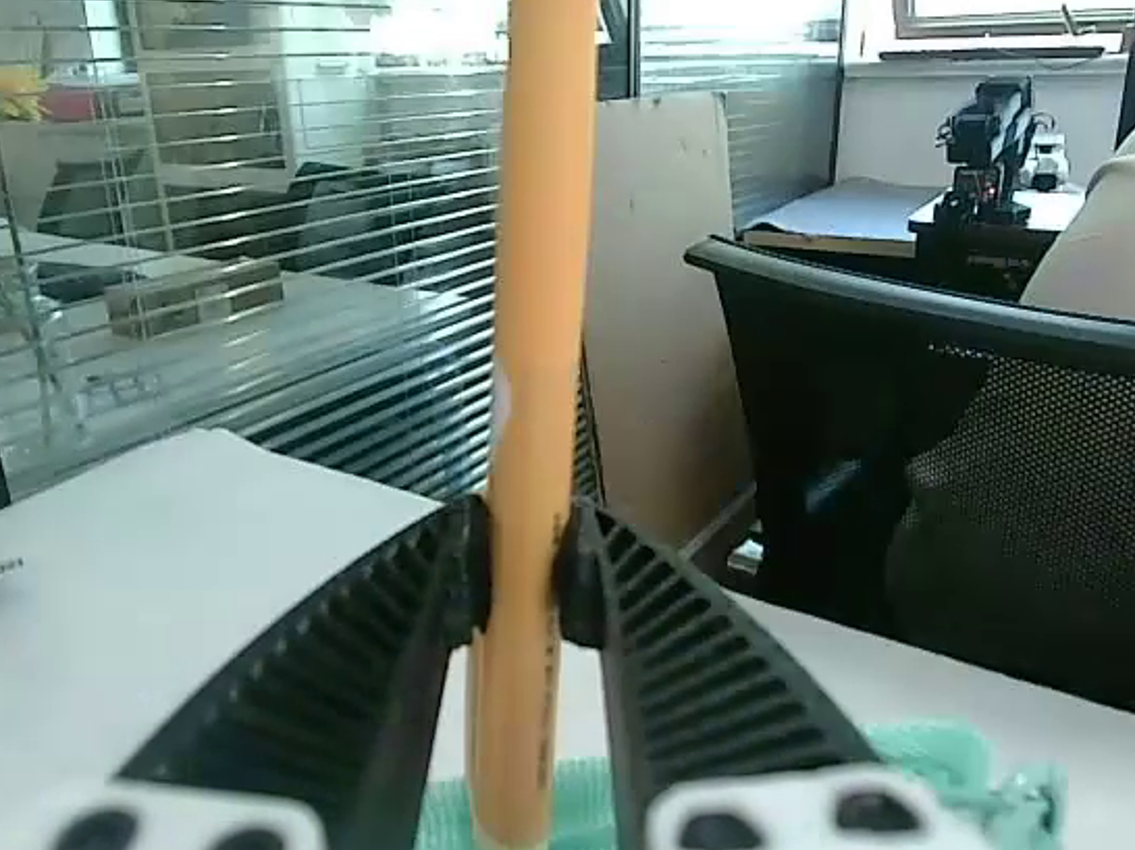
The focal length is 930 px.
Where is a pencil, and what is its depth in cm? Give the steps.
Location: (543, 94)
Edges: (495, 387), (576, 392)
Apparent span = √((576 - 495)² + (392 - 387)²) = 81 px
True span ≈ 1.1 cm
Distance = focal length × true span / apparent span = 930 × 1.1 / 81 = 12.6 cm
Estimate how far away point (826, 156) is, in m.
2.162
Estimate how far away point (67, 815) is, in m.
0.073
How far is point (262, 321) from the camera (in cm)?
91.5
